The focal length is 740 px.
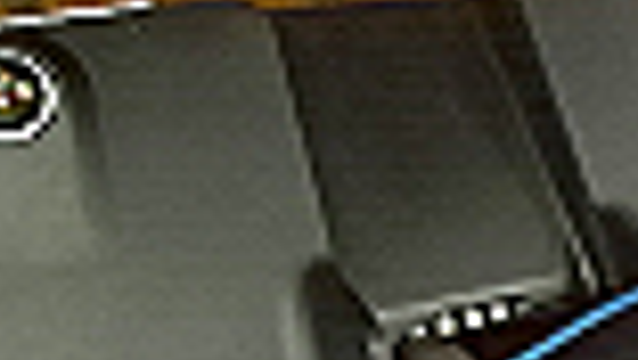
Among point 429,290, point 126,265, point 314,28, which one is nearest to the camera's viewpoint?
point 126,265

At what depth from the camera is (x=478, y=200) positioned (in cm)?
50.5

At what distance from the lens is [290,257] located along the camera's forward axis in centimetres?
43.9

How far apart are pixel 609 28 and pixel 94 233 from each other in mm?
394

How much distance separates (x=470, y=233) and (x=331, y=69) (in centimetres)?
14.4

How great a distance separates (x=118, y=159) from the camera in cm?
43.1

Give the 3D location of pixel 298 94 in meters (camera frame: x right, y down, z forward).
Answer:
(-0.014, -0.057, 0.494)

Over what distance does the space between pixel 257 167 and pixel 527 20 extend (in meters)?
0.231

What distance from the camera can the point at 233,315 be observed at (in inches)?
16.45

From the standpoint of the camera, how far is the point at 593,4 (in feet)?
1.834

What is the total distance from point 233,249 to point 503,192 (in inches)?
7.70

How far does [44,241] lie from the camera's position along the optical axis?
0.403 metres

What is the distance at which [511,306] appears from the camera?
483 mm

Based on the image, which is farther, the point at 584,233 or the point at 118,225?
the point at 584,233

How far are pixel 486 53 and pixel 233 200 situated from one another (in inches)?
9.12

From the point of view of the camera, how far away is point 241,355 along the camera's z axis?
410 mm

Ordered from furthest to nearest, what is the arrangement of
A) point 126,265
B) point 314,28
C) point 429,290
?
point 314,28 > point 429,290 > point 126,265

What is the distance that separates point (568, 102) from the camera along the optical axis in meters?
0.529

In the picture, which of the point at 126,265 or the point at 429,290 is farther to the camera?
the point at 429,290

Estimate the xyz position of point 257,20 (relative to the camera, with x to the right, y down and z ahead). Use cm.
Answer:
(-4.1, -10.4, 48.6)

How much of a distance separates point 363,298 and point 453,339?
0.061 meters

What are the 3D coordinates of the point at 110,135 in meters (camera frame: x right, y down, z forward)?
(-0.124, -0.027, 0.435)

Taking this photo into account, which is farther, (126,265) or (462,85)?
(462,85)
